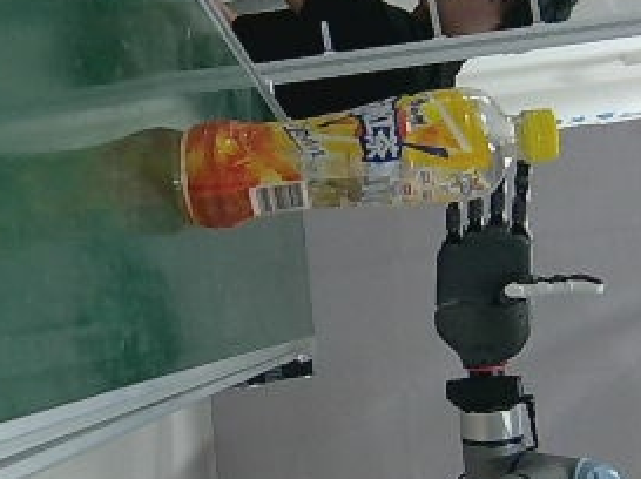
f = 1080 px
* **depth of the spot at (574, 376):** 162.7cm
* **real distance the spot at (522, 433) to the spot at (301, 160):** 71.0cm
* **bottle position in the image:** (390, 153)
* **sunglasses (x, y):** not found
